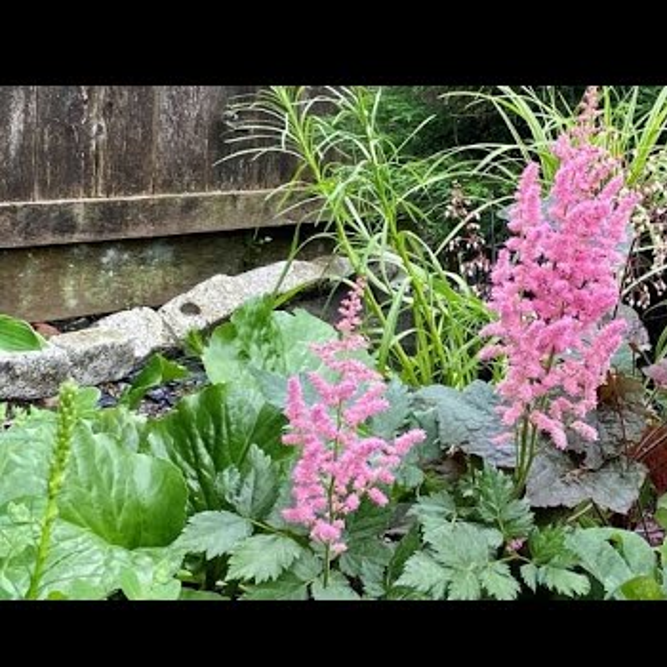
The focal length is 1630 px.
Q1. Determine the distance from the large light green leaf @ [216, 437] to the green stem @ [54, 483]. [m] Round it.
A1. 0.6

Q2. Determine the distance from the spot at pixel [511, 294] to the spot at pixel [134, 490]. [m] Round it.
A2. 0.4

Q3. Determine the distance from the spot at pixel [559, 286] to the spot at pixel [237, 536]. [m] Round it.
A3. 0.4

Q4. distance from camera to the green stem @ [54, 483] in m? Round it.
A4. 1.2

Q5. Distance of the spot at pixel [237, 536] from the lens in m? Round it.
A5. 1.5

